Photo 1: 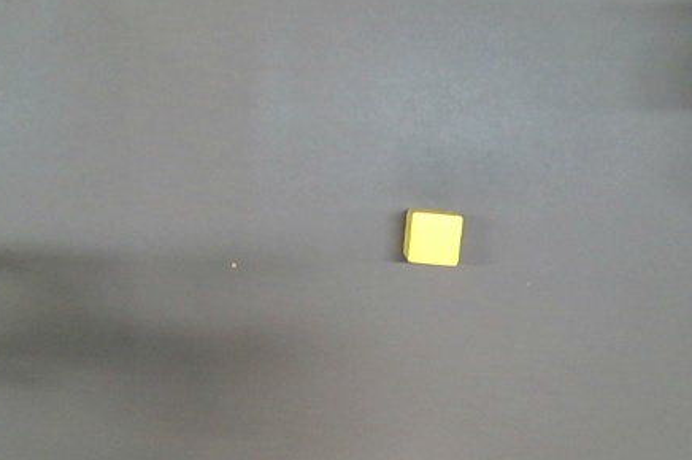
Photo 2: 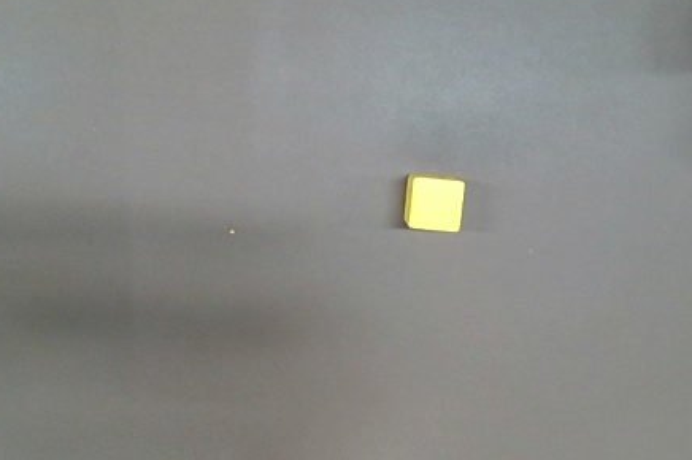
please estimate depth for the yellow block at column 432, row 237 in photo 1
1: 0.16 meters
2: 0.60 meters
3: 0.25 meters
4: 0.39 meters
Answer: 2
